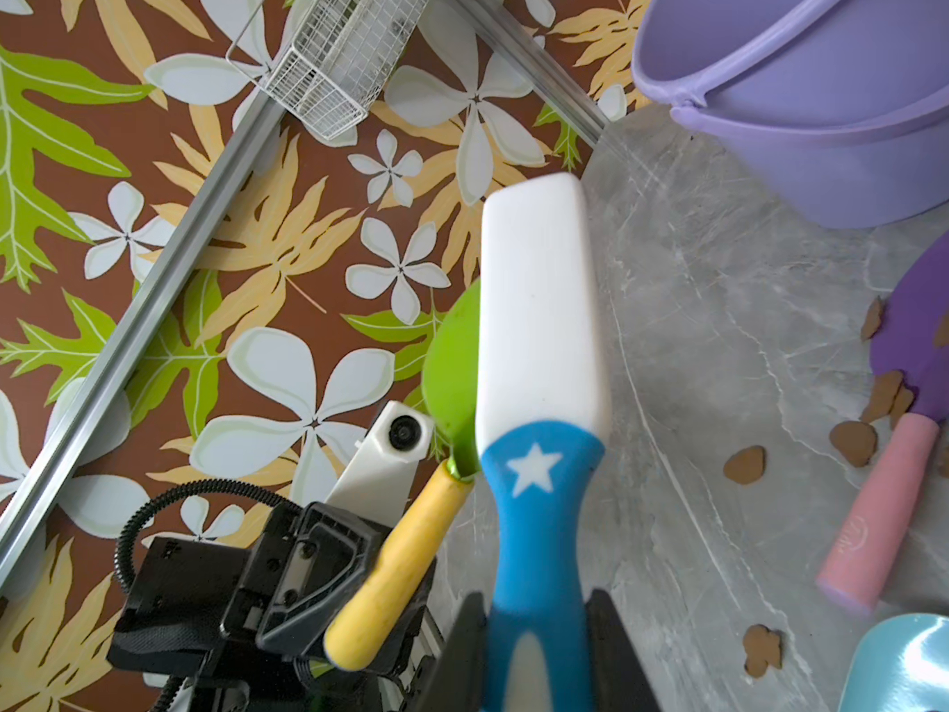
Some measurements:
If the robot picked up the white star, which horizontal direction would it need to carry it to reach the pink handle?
right
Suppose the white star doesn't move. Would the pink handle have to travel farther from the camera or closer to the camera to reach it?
closer
